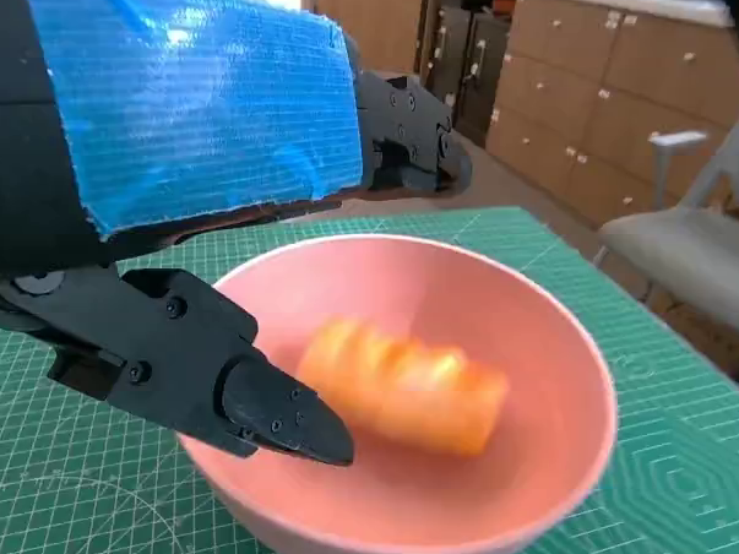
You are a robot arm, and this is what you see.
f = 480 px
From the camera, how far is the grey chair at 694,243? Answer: approx. 42.5 inches
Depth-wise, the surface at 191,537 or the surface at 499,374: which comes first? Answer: the surface at 191,537
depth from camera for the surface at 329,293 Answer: approx. 11.7 inches
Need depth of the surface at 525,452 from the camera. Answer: approx. 9.2 inches
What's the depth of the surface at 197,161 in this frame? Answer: approx. 2.5 inches
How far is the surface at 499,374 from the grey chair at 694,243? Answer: approx. 41.3 inches
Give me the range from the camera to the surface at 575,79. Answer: approx. 70.6 inches
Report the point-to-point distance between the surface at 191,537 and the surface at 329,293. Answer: approx. 5.8 inches
